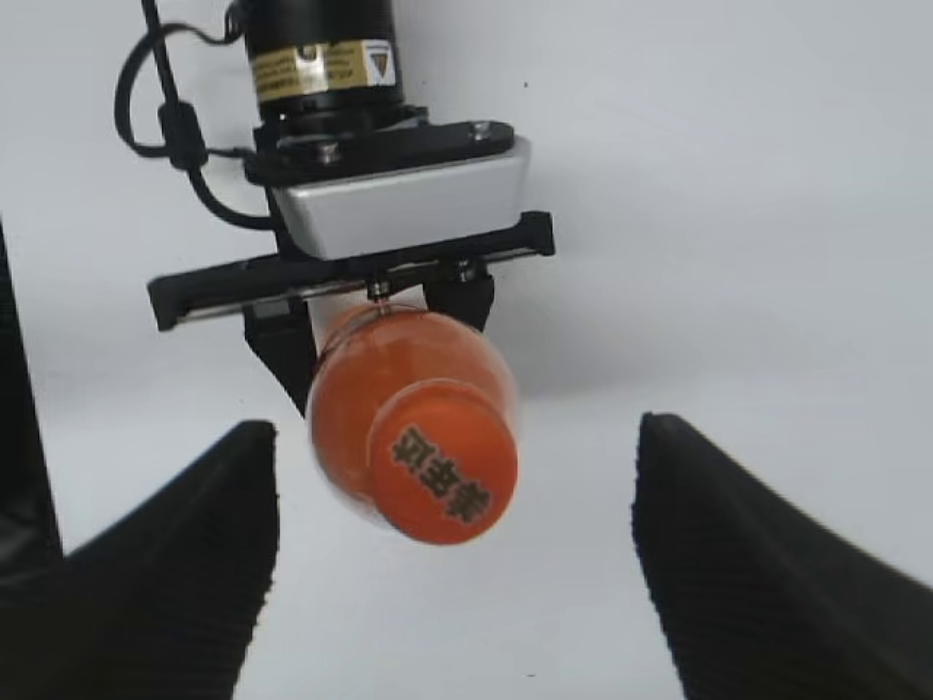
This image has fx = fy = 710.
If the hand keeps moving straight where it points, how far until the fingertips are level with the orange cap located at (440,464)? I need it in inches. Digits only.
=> 0.8
